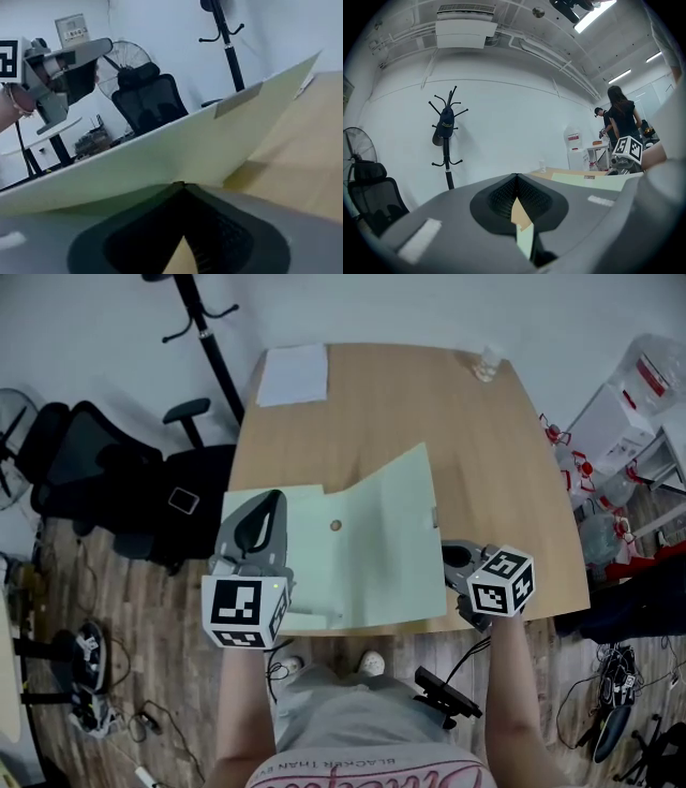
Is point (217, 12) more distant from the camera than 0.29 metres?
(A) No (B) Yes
B

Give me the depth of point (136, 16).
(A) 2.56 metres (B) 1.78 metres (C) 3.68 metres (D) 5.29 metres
B

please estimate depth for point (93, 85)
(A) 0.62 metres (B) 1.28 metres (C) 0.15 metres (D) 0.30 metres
D

